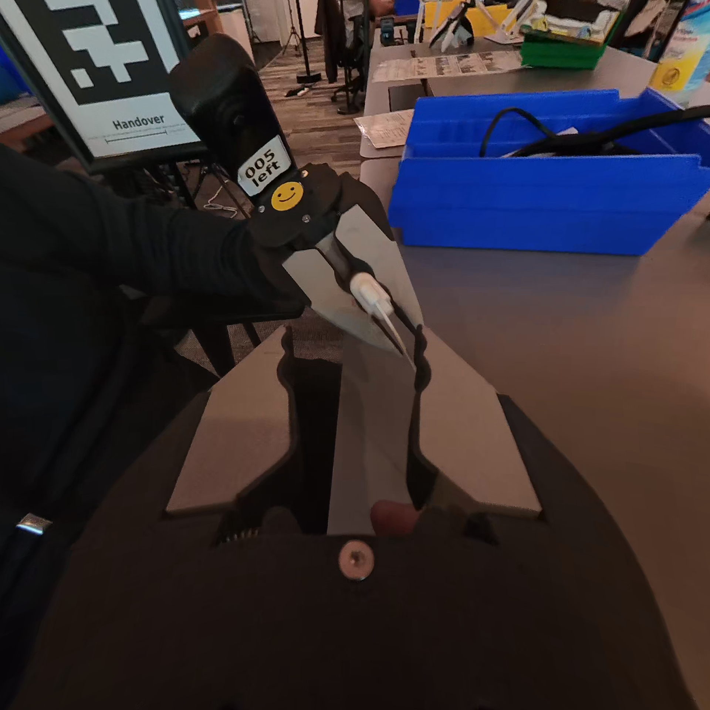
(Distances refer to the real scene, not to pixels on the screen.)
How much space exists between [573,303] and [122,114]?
0.700m

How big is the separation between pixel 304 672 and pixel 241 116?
21.8cm

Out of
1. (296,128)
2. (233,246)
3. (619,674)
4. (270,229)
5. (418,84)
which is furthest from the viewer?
(296,128)

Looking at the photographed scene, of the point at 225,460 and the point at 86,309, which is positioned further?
the point at 86,309

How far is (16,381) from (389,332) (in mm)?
263

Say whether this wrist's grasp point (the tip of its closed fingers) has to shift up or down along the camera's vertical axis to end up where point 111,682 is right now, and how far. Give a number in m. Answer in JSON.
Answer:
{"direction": "down", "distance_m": 0.056}

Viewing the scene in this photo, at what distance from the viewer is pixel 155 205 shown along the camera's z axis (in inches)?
13.89

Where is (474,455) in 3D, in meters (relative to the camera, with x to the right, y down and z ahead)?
(0.029, 0.024, 0.072)

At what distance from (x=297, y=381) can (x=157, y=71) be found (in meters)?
0.513

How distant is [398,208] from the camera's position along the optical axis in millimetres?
330

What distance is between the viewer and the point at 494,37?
1140 mm

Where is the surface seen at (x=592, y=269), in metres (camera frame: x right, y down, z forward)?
(0.258, -0.093, 0.324)

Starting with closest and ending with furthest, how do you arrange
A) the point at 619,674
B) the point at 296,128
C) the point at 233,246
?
the point at 619,674 < the point at 233,246 < the point at 296,128

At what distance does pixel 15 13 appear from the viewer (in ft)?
1.285

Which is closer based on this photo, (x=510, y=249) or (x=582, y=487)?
(x=582, y=487)

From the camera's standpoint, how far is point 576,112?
389 mm

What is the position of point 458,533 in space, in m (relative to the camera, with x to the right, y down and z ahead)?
(0.023, 0.040, 0.067)

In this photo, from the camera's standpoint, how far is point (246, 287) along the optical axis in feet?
1.199

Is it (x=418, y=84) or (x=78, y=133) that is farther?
(x=418, y=84)

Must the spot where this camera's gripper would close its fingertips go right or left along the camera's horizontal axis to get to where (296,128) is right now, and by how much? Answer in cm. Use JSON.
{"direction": "left", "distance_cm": 60.0}

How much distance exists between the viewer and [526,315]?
0.292m

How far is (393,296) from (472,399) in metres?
0.096

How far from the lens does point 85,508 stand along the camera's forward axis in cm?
21.3

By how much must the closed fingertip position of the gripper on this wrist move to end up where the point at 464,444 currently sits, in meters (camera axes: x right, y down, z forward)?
(0.028, 0.037, -0.078)

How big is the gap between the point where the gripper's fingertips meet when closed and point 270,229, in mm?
110

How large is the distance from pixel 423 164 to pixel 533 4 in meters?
0.877

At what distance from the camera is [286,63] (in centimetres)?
474.1
